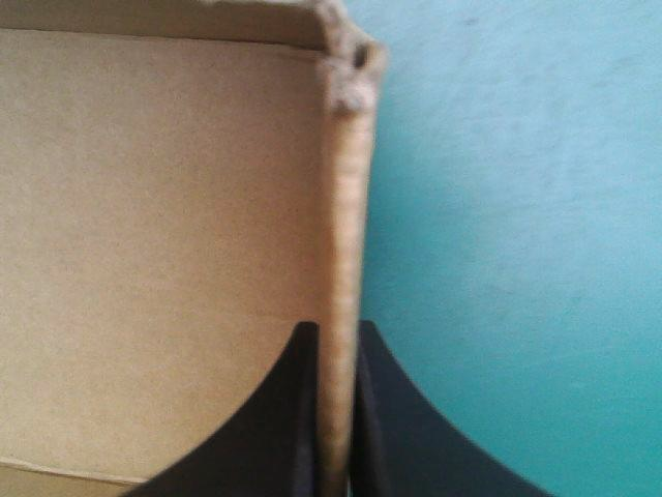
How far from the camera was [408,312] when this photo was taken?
19.8 cm

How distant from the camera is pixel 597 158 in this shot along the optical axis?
177mm

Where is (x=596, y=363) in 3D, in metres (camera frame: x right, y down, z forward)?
(0.102, 0.053, 0.197)

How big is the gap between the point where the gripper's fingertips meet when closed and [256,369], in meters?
0.069

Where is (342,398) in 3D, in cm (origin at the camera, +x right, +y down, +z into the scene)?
(0.2, 3.2, 9.4)

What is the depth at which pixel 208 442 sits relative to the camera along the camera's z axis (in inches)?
2.84

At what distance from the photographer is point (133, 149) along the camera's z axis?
166 mm

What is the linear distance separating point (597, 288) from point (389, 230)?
3.10 inches

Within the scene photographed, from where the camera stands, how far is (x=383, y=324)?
201 millimetres

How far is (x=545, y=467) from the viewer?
0.686 feet

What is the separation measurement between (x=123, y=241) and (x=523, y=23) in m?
0.151

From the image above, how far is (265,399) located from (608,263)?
0.152 meters

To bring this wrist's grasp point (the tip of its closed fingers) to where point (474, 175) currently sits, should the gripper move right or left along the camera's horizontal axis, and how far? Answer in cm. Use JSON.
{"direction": "right", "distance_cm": 5.0}

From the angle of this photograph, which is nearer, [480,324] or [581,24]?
[581,24]

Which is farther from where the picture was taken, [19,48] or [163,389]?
[163,389]

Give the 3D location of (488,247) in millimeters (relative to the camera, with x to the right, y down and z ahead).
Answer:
(59, 9, 189)

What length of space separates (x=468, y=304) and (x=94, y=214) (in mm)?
138

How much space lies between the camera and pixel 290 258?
172mm

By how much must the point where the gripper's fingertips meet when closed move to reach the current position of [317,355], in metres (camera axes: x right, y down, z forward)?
(-0.004, -0.007, -0.022)

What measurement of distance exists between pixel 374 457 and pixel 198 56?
13.0cm

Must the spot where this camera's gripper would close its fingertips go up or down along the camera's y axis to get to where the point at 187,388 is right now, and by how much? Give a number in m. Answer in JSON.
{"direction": "down", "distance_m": 0.027}

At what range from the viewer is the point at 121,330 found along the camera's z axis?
0.598ft

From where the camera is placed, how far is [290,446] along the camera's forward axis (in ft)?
0.231

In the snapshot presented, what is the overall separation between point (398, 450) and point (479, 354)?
0.461 ft
